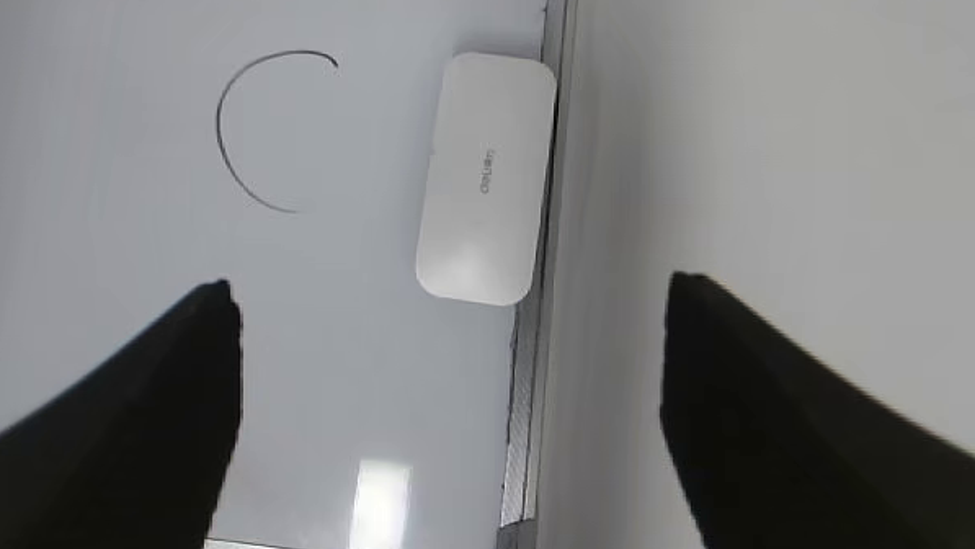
Is the white eraser seen at (x=490, y=152) less than 410 mm from the gripper's fingertips? Return a boolean.
True
